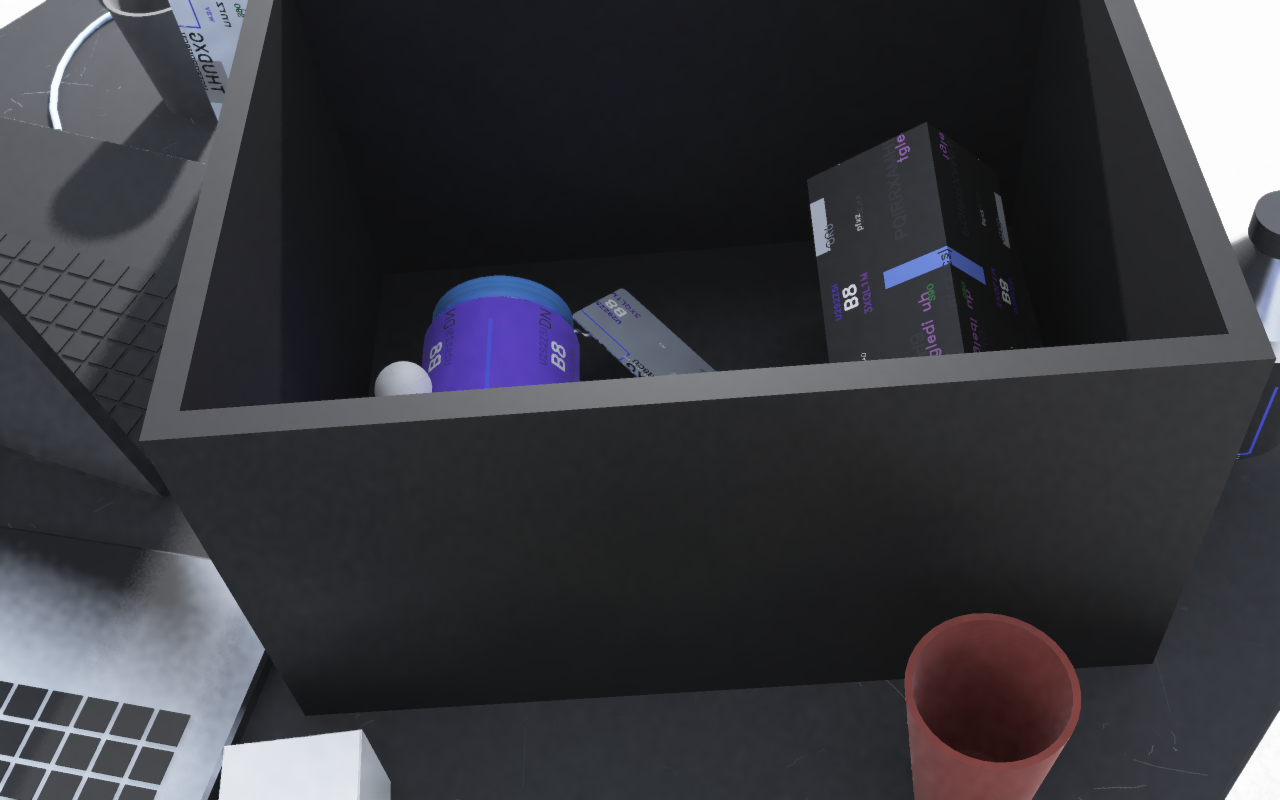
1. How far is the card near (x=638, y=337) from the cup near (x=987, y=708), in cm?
Approximately 27.3 centimeters
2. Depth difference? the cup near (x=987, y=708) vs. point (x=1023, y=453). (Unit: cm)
Approximately 8.2 centimeters
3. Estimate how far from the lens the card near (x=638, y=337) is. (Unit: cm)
Approximately 76.7 centimeters
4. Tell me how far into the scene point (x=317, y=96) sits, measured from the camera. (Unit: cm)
Approximately 73.7 centimeters
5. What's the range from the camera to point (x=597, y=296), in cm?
Approximately 83.1 centimeters
